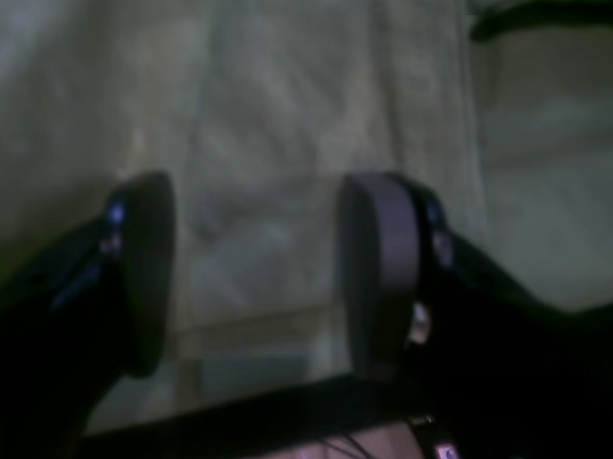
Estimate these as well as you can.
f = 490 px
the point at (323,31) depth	12 cm
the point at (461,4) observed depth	11 cm
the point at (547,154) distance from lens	12 cm
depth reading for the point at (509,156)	12 cm
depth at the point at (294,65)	12 cm
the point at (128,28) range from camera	12 cm
